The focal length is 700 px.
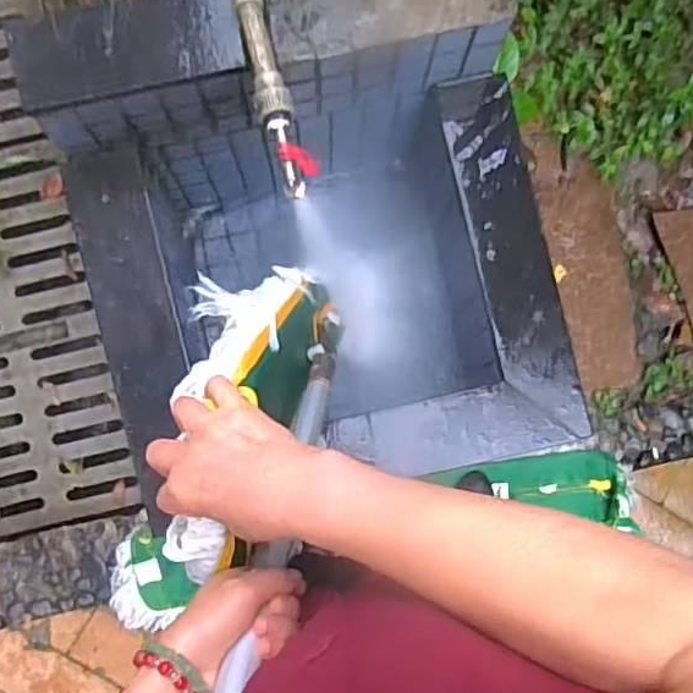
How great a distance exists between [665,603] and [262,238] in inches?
42.91

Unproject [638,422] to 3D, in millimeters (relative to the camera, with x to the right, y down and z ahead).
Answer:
(564, 154, 1320)

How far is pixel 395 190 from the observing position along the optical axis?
1.221 metres

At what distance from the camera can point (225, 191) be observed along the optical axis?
3.963 feet

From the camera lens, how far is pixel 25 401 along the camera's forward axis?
4.266ft

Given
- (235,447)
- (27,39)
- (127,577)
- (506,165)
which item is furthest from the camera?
(127,577)

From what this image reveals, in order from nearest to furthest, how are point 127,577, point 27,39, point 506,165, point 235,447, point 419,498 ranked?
point 419,498
point 235,447
point 27,39
point 506,165
point 127,577

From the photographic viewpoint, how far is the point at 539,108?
4.495 ft

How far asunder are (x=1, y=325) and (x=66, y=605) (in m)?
0.513

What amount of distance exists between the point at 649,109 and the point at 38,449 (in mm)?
1278

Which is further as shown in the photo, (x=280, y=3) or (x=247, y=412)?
(x=280, y=3)

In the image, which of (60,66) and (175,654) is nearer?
(175,654)

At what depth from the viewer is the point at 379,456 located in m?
0.976

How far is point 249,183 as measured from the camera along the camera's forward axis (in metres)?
1.204

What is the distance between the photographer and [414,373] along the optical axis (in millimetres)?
1241

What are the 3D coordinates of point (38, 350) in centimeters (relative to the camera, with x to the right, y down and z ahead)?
(-55.4, 1.8, 129.6)

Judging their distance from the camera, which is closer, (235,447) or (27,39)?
(235,447)

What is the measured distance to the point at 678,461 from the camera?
1311 millimetres

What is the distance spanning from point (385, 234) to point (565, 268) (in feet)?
1.216

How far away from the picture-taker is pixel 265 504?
1.237ft

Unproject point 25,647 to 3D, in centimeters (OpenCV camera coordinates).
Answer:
(-57.0, 53.8, 119.2)

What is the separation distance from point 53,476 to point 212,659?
0.980 metres

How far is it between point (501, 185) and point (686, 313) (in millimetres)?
598
